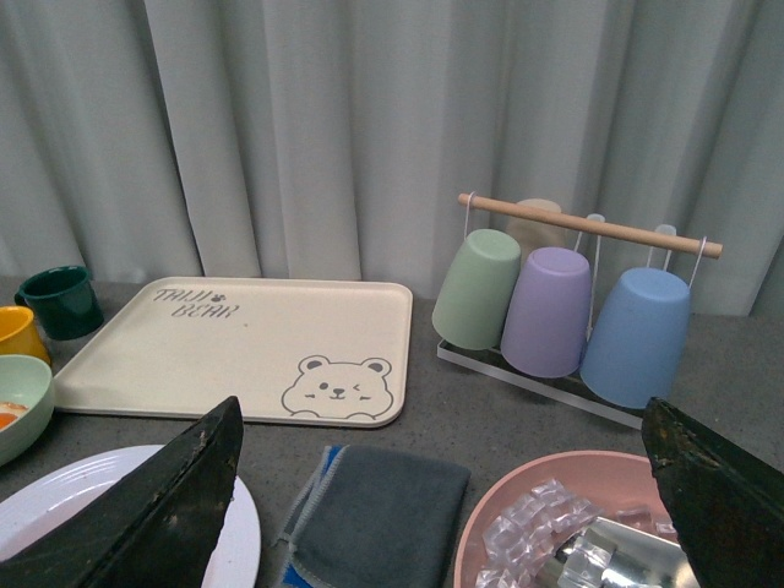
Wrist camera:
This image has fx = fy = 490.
1. Pushing the cup rack at (567, 391) from its right side in the image, would it travel toward the edge or the middle of the photo?
the middle
2. If the robot was trying to centre the plate at (55, 496), did its aim overshoot to the left?
no
3. Which half of the photo would a careless crop have to discard to lose the part of the cup rack at (567, 391), right or left?
right
